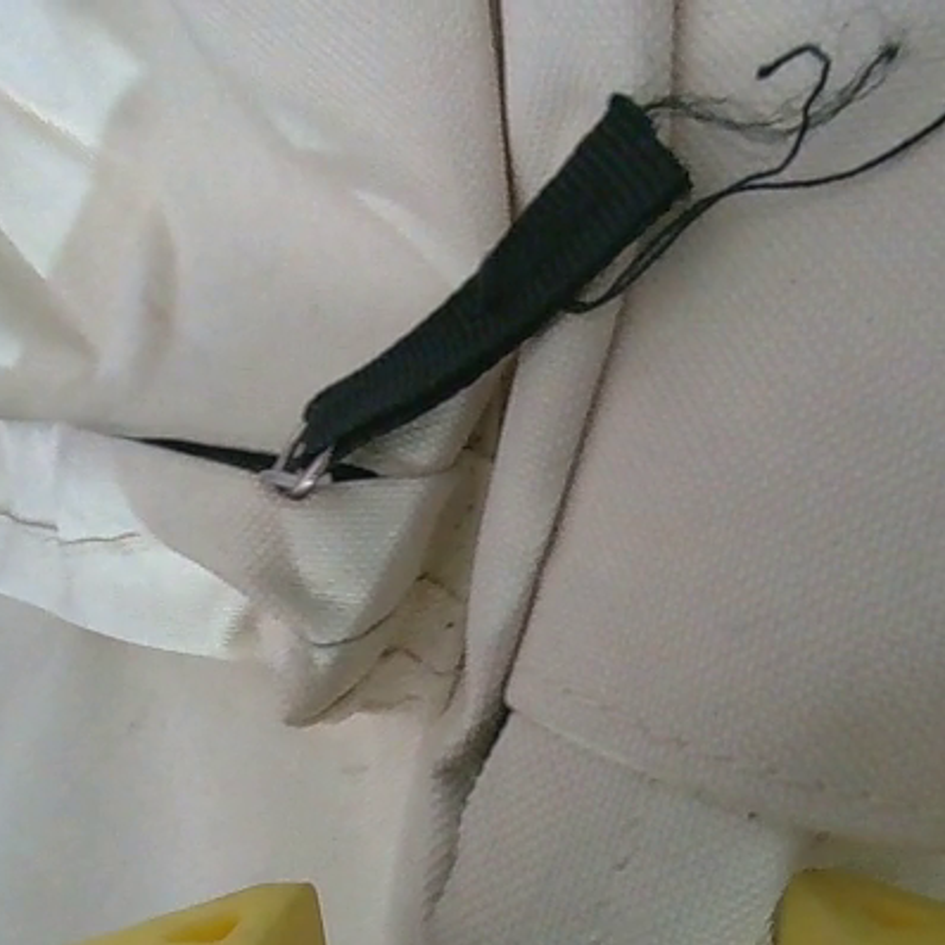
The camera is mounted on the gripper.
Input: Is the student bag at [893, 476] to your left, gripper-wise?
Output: no
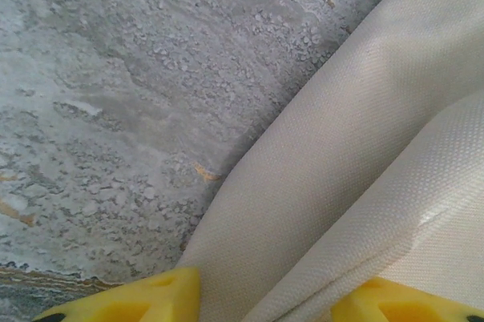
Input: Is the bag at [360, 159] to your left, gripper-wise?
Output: no
